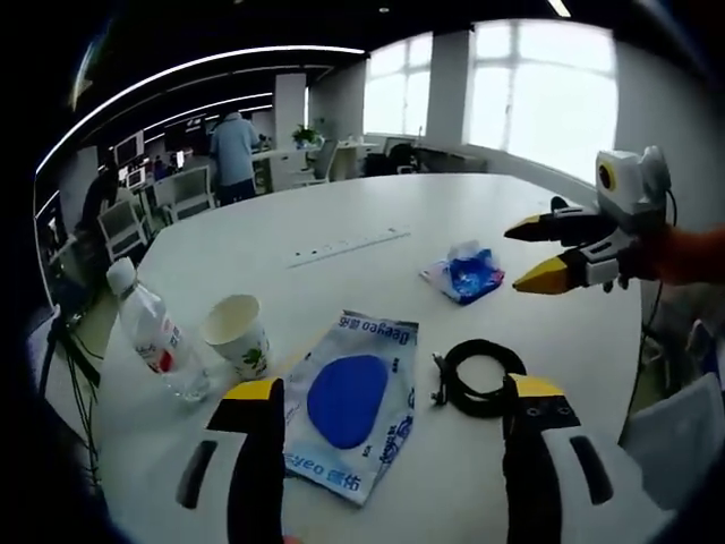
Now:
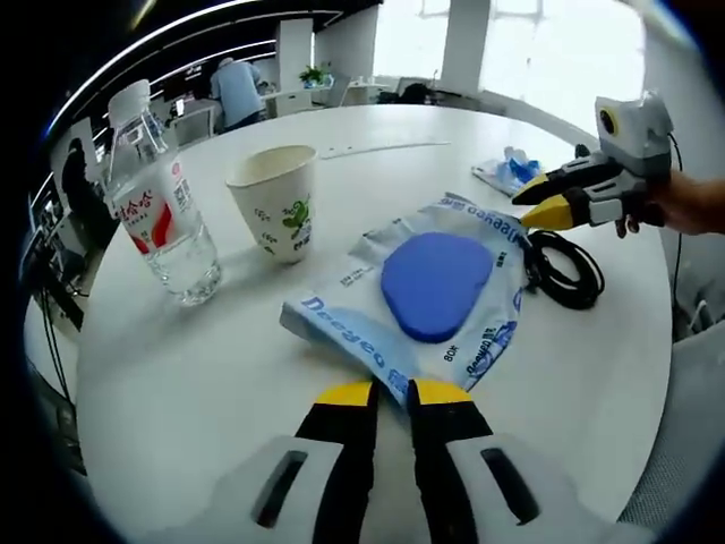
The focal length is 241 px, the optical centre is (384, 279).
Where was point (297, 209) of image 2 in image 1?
[251, 353]
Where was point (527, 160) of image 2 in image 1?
[479, 250]
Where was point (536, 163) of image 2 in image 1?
[488, 252]
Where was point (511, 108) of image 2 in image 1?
[494, 161]
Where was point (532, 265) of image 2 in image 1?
[443, 385]
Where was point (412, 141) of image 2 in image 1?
[374, 236]
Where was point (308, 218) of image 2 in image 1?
[262, 355]
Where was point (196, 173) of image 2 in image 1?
[187, 262]
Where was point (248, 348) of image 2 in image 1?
hidden
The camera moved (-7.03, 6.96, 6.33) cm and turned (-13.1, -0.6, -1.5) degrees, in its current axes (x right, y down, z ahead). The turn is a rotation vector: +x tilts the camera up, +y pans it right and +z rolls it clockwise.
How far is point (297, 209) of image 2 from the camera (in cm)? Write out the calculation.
Match in image 1: (251, 353)
Lens distortion: too large to triangulate
Depth by eye ≈ 15.4 cm
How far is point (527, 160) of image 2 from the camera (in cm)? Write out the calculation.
Match in image 1: (479, 250)
Lens distortion: too large to triangulate
Depth by eye ≈ 34.1 cm
